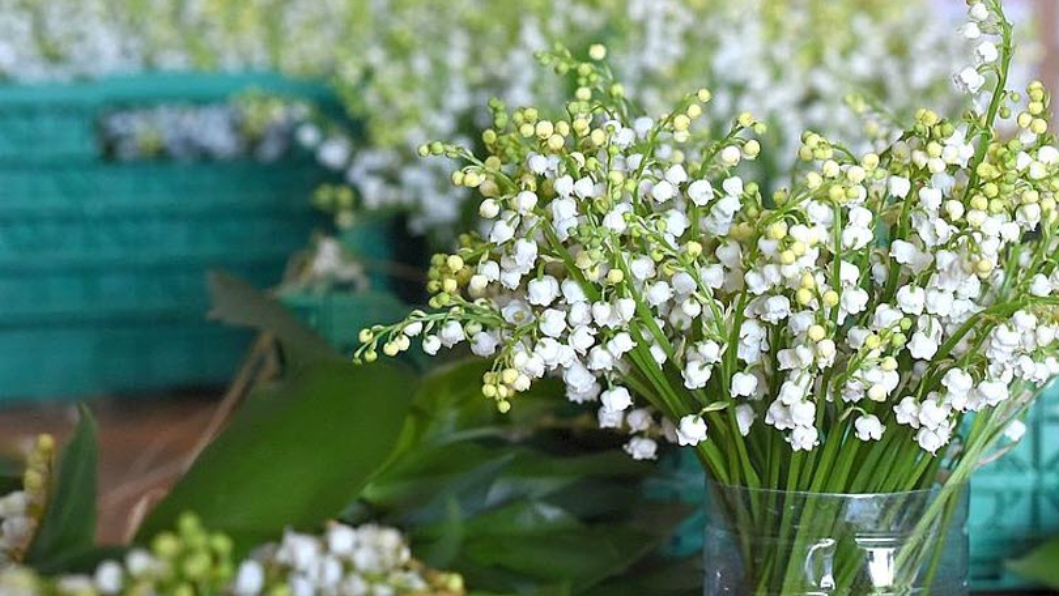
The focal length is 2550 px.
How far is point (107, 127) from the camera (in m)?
1.523
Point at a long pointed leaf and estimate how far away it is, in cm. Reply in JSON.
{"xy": [293, 454], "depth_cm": 80.4}
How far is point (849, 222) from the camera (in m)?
0.785
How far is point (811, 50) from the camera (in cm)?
142.1
